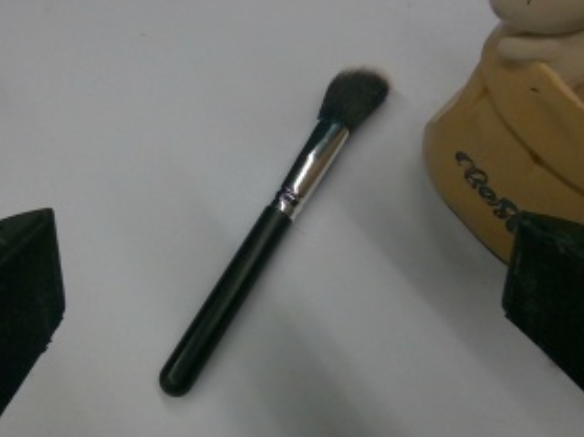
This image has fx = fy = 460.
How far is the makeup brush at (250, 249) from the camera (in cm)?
17.9
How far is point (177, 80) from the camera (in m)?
0.223
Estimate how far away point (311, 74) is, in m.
0.215
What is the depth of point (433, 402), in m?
0.146
